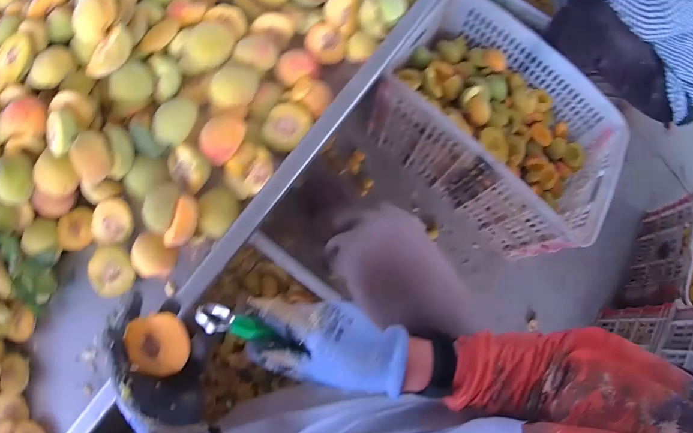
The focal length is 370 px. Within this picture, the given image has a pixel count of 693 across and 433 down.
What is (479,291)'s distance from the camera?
3.084 feet

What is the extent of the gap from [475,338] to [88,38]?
0.544 metres

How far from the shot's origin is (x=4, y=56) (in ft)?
0.966

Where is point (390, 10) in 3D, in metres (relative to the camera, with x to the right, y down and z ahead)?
(0.075, -0.288, 0.464)

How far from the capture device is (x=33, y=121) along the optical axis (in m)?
0.320

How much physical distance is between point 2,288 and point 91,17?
392mm

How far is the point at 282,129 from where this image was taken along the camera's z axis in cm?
44.7

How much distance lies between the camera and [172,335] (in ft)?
0.932

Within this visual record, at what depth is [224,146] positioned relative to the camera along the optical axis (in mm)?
409

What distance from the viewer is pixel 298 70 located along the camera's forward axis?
459mm

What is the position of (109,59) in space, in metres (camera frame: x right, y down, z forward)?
(-0.269, -0.186, 0.337)

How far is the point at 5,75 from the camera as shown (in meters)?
0.307

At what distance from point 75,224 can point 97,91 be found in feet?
0.606

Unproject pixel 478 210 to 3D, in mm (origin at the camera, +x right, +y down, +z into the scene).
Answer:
(313, -11, 831)

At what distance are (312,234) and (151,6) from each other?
55.3 cm

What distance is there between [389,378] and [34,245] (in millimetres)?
469

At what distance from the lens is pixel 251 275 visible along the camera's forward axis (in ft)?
2.032
